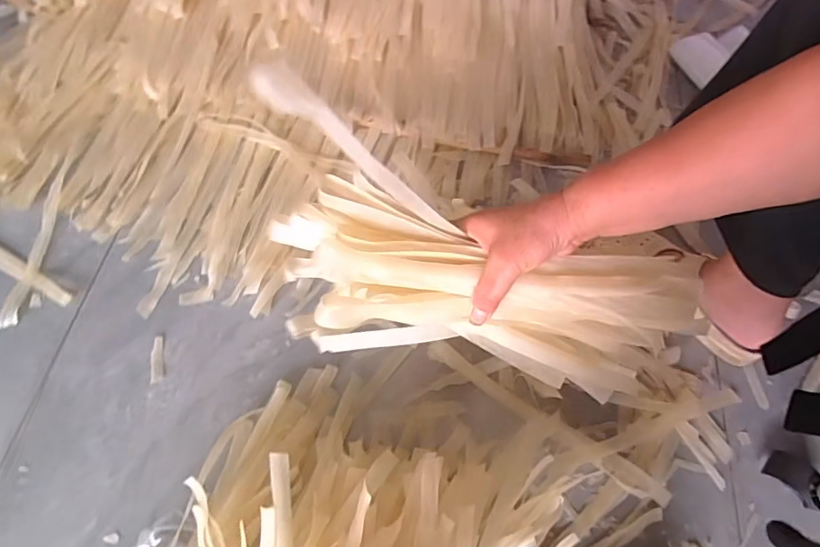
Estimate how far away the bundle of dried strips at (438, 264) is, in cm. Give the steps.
Opposite edges: (249, 85), (698, 299)
Physical size ~ 39.7 cm
Size in the image = sqrt((698 - 249)**2 + (299 - 85)**2) = 497 px
Focal length ~ 510 px
Depth = focal length * physical size / size in the image = 510 * 39.7 / 497 = 40.7 cm
